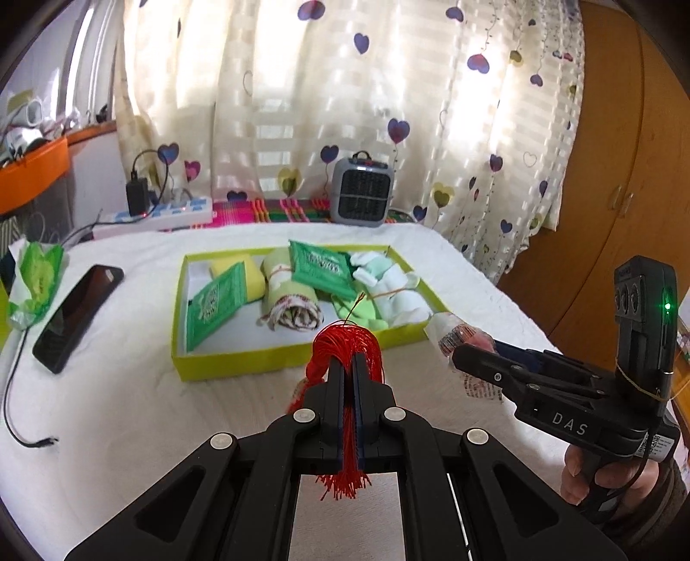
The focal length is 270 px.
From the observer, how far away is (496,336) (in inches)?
12.48

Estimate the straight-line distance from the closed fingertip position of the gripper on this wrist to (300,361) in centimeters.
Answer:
9.7

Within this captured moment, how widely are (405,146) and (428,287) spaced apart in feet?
1.46

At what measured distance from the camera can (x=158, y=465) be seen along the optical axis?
127mm

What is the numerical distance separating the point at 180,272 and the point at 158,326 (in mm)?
62

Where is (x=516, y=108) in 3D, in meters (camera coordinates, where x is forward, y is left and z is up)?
(0.571, -0.565, 0.602)

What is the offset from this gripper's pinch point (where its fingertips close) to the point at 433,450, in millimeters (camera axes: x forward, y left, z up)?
(-72, -24, -7)

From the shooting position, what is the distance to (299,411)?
7.7 centimetres

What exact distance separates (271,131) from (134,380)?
50.0cm

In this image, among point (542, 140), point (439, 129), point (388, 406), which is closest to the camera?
point (388, 406)

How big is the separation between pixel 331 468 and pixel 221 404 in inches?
6.28

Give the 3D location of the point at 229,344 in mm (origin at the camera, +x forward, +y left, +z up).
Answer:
(227, 106, -48)

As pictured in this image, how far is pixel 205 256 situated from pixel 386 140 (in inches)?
19.86

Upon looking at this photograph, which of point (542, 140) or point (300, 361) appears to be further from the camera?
point (542, 140)

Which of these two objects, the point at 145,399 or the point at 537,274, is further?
the point at 537,274

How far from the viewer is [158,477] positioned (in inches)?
4.71

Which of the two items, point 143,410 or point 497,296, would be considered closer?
point 143,410

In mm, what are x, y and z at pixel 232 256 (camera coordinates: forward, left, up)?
(285, 129, 41)

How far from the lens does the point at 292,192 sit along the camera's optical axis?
1.865 ft

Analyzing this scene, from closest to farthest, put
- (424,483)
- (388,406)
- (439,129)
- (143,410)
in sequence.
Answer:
(424,483)
(388,406)
(143,410)
(439,129)

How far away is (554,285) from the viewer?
2.604 feet

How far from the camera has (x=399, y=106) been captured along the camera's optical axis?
505mm

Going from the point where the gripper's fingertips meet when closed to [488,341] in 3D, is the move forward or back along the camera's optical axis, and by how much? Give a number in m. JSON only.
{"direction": "forward", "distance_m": 0.037}

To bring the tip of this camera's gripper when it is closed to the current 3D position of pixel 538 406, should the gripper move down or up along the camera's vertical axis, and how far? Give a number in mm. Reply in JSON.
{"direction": "down", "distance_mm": 19}

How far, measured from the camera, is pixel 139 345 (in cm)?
20.1

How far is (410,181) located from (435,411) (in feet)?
1.89

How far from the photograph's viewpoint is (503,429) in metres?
0.20
